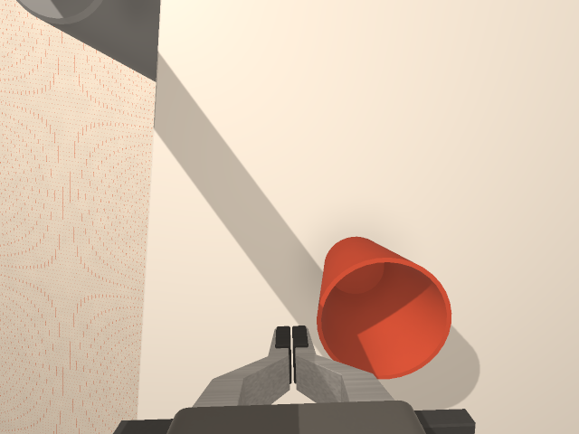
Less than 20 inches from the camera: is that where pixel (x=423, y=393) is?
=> yes
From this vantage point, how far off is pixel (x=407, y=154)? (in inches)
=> 10.2 inches
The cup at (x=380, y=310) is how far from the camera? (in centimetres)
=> 25.1 centimetres
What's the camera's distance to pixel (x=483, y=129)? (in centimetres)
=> 25.4 centimetres
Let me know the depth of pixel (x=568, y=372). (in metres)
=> 0.295 metres
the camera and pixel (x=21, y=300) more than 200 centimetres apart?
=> no
